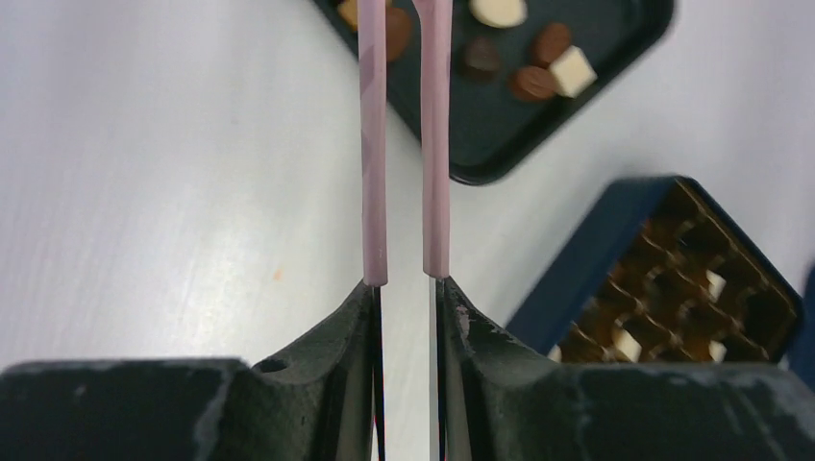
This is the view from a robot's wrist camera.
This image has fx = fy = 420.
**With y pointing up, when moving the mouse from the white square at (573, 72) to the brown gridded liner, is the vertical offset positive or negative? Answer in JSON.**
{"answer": "negative"}

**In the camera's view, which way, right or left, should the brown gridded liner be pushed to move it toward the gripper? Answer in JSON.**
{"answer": "left"}

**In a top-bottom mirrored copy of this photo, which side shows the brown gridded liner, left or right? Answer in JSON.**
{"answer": "right"}

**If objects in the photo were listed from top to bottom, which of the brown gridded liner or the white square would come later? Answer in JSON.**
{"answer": "the brown gridded liner"}

